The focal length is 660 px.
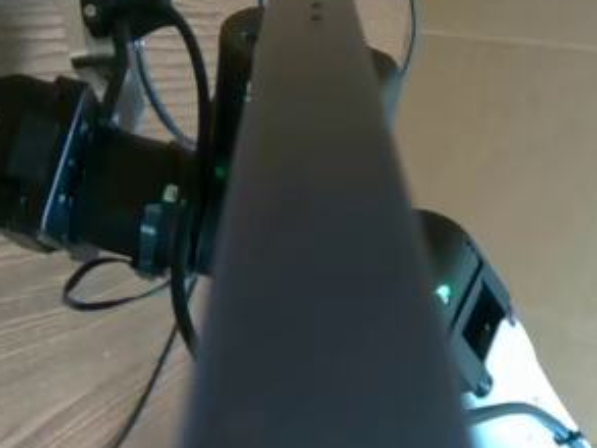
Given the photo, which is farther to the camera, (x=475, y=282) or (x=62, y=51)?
(x=62, y=51)

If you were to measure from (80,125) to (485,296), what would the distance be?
0.629 feet

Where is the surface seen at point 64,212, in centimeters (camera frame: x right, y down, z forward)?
(-9.8, -0.4, 28.2)

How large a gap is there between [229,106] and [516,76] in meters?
0.770

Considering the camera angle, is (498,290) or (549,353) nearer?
(498,290)

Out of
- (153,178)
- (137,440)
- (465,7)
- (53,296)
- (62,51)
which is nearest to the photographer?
(153,178)

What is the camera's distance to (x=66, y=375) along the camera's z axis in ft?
1.534

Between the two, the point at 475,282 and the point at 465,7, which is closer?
the point at 475,282

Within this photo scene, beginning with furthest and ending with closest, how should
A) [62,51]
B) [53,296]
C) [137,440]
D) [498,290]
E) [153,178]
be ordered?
[137,440], [53,296], [62,51], [498,290], [153,178]

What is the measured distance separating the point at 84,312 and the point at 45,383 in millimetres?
56

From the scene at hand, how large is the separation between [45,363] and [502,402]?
30.7 centimetres

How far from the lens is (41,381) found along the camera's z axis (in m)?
0.445

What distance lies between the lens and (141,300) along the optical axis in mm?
531

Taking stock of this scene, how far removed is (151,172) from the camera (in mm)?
290

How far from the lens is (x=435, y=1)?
0.972 meters

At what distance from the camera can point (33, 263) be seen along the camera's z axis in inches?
16.64

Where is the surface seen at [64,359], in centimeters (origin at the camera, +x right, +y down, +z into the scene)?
(-16.4, 9.6, 46.3)

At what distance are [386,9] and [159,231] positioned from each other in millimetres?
683

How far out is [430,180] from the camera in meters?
1.009

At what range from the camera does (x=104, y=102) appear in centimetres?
30.7

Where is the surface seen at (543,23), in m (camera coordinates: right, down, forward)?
(0.333, -0.271, 0.911)

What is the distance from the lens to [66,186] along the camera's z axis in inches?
10.98

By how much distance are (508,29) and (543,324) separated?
0.425m
